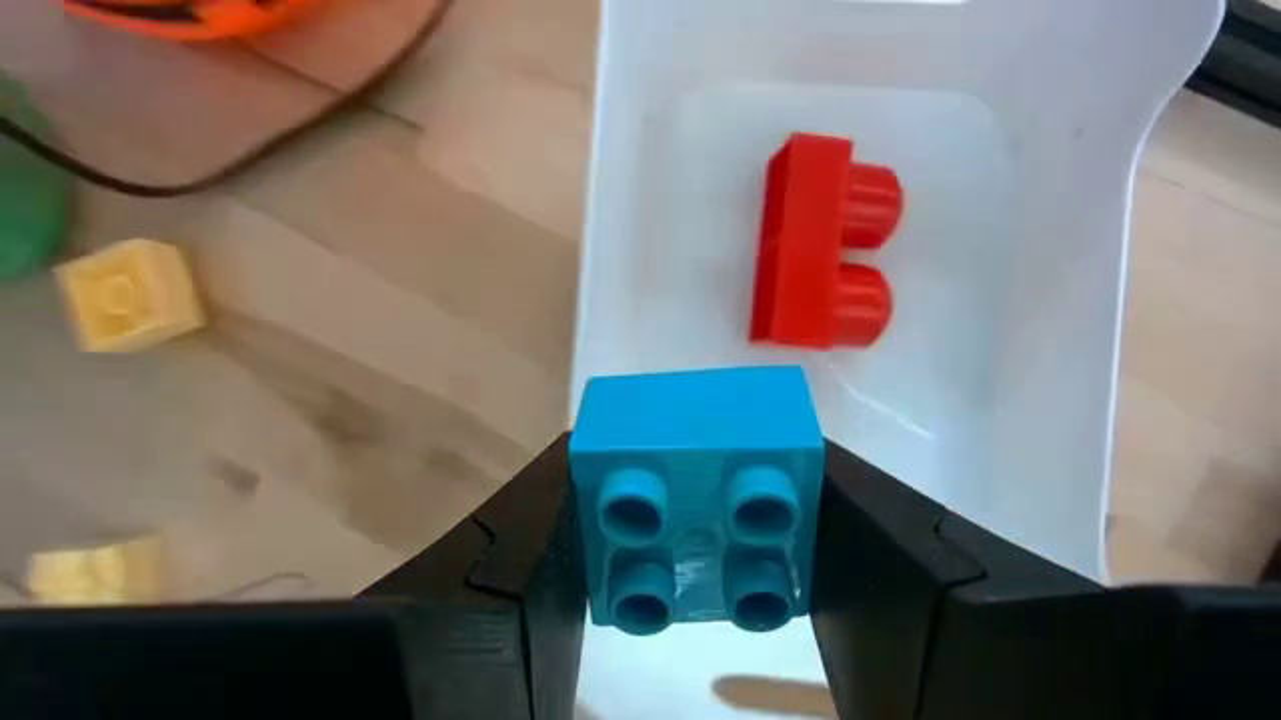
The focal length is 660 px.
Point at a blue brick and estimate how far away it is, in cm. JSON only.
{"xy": [697, 495], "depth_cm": 8.3}
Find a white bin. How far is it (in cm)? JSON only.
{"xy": [1121, 239], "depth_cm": 22.1}
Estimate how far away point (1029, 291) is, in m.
0.224
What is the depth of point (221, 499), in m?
0.248
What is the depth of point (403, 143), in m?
0.245
